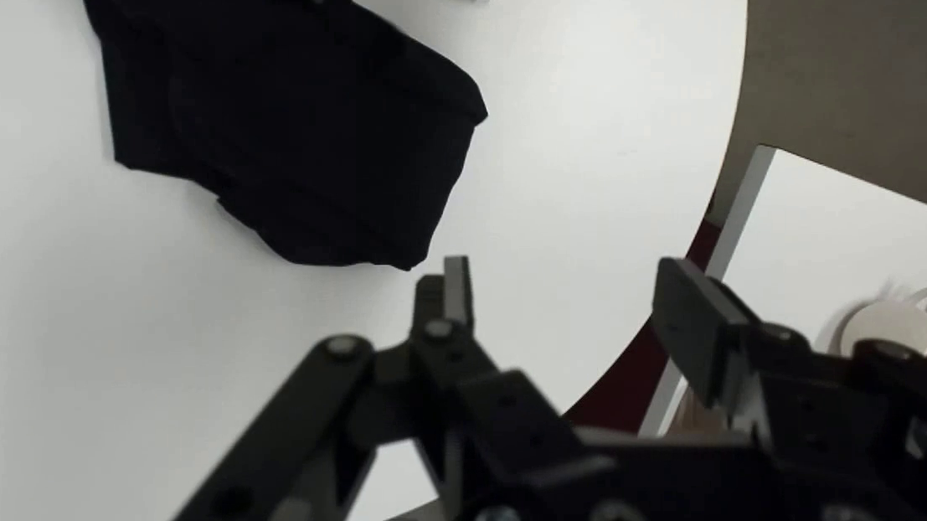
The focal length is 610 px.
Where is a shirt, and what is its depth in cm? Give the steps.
Position in the image: (290, 116)
Opposite edges: (107, 97), (481, 97)
Size in pixels = 481 - 107 = 374 px
Real size ≈ 28.6 cm
Distance from the camera = focal length * real size / size in pixels = 610 * 28.6 / 374 = 46.6 cm
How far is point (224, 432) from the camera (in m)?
0.549
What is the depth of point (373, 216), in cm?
51.5
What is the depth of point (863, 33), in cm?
169.2
